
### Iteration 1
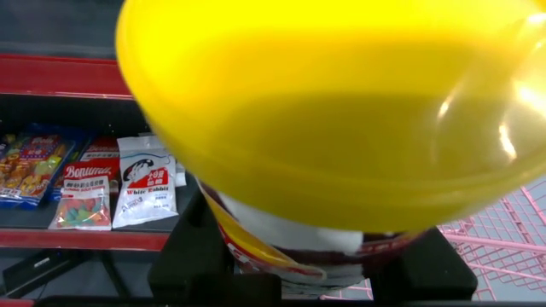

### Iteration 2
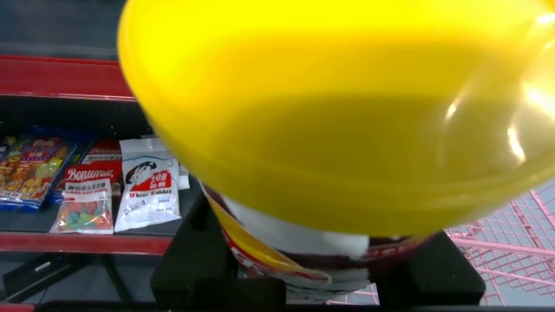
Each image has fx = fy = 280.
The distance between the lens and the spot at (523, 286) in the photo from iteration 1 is 561 mm.
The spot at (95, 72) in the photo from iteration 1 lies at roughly 287 mm from the camera.
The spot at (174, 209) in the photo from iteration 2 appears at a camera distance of 617 mm.
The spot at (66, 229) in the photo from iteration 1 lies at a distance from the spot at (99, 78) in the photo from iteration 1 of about 460 mm.
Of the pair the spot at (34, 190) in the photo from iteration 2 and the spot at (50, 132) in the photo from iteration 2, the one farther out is the spot at (50, 132) in the photo from iteration 2.
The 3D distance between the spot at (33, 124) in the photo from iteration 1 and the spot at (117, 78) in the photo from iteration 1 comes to 641 mm.
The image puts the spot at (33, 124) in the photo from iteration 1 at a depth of 734 mm.
